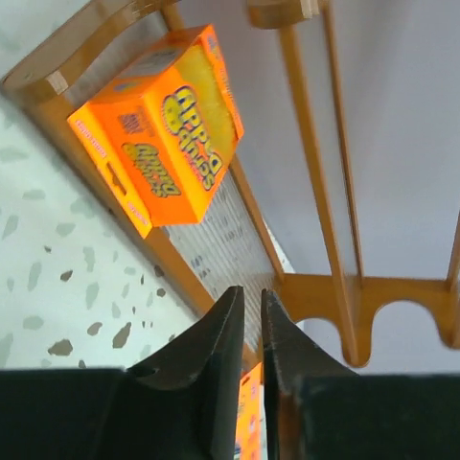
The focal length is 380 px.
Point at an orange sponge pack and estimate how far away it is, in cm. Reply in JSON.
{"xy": [167, 134], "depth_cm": 24.0}
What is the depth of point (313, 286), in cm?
61.5
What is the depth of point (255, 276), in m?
0.566
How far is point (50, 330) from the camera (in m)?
0.235
